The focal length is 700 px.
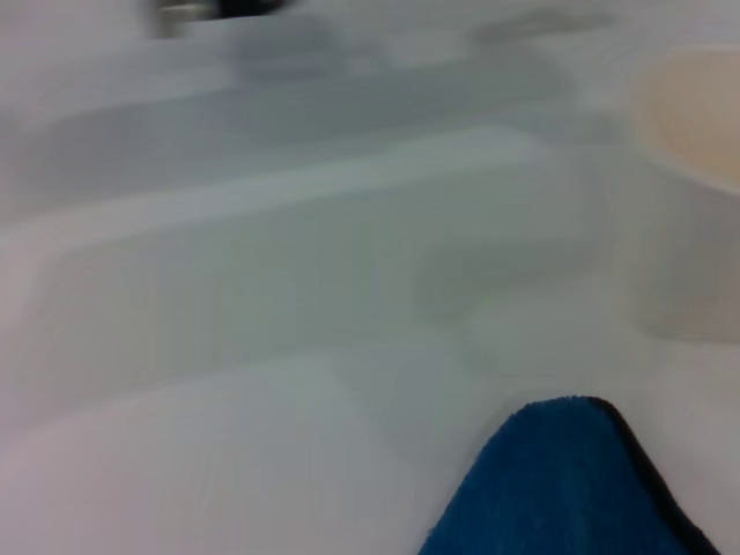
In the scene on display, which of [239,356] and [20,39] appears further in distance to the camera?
[20,39]

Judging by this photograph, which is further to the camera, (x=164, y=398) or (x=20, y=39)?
(x=20, y=39)

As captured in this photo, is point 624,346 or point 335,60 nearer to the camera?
point 624,346

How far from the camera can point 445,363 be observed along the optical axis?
0.265 meters

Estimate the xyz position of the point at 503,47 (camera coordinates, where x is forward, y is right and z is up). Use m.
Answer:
(0.399, 0.071, 0.131)

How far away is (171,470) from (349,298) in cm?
9.3

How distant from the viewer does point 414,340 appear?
0.271 meters

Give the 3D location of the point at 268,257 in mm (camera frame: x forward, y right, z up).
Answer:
(299, -47, 9)

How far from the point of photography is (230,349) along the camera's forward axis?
27.1 cm

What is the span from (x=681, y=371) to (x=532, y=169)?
11.9 centimetres

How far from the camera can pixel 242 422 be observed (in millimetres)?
251

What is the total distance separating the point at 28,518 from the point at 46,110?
0.222 metres

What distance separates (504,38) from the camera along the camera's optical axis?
405 mm

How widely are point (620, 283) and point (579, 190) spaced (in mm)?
57

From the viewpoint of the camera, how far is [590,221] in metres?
0.313

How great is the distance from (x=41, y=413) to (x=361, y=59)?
0.247 meters

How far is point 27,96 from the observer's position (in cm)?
37.7

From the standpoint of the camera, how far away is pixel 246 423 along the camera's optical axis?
25.0 cm

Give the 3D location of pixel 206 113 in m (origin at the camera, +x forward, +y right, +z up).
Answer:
(0.367, -0.089, 0.086)

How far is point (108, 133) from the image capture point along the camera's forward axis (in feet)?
1.172

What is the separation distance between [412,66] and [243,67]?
0.307 ft
